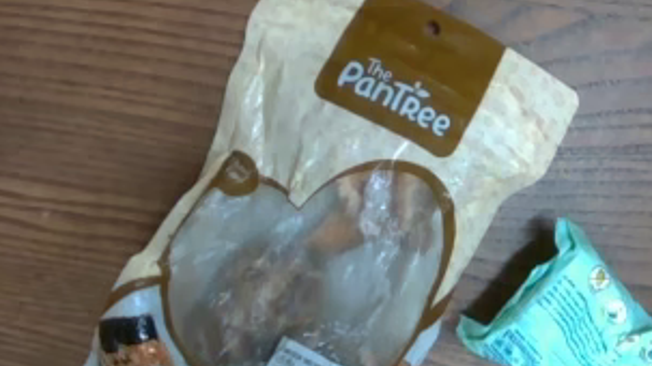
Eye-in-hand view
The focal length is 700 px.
What's the distance from my viewpoint to the spot at 457,302?
335 mm
which is nearer, the spot at 573,259 or the spot at 181,145
the spot at 573,259
Less than 800 mm between the lens and the spot at 121,46? Return a boolean.
true
Range to the spot at 252,39?
327 mm
Estimate the distance from the camera to the spot at 603,61.
327 mm
